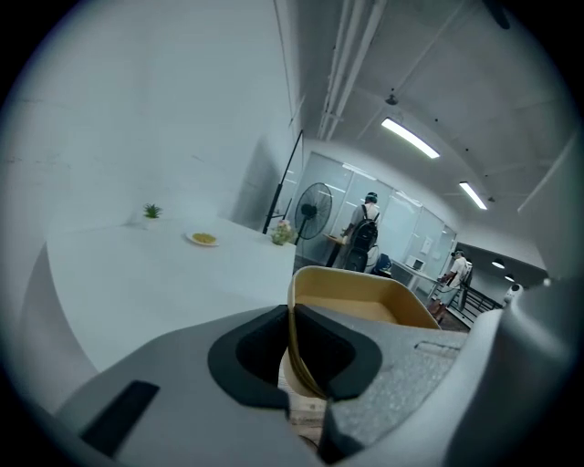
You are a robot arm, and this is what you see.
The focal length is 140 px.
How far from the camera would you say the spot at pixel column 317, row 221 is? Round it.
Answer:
roughly 2.02 metres
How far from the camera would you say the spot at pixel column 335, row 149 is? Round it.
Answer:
roughly 2.99 metres
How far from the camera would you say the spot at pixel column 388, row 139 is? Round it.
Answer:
roughly 2.75 metres
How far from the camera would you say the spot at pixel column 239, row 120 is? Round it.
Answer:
roughly 0.71 metres
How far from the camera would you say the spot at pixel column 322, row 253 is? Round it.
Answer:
roughly 3.45 metres
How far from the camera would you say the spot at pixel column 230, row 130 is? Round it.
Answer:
roughly 0.68 metres
